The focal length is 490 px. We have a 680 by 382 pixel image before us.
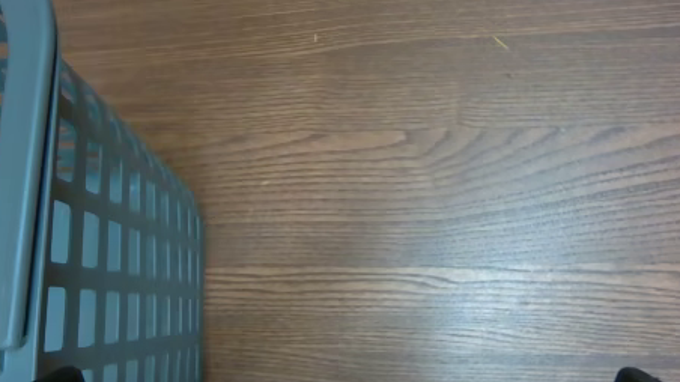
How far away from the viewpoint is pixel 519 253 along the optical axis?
1.343 feet

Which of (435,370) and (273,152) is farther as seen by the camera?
(273,152)

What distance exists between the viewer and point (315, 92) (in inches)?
18.44

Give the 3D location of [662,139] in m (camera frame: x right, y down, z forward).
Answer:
(0.276, -0.044, 0.418)

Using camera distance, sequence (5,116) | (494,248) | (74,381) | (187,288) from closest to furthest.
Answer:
(74,381) → (5,116) → (187,288) → (494,248)

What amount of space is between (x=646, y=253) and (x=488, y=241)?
0.419ft

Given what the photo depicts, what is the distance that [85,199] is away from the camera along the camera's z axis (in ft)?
0.74

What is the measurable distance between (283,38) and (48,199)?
1.164 feet

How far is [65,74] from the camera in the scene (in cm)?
22.4

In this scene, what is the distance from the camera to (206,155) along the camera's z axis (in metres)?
0.47

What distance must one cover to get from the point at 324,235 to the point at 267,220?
55 mm

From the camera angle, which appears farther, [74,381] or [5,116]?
[5,116]

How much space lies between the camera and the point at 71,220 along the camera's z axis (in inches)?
8.33

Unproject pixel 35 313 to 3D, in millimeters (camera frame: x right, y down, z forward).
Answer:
(-101, 40, 158)

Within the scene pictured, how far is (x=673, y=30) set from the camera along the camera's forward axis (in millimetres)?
440

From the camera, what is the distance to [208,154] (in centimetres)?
46.7

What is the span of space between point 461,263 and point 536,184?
9.5 cm

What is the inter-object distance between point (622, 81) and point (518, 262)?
0.19 metres

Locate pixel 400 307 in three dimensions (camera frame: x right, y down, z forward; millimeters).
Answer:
(52, 99, 411)

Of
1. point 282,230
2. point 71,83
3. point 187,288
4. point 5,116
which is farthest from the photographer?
point 282,230

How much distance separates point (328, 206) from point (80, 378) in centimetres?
35.7

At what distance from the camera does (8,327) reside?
149 millimetres

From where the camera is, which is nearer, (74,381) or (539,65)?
(74,381)
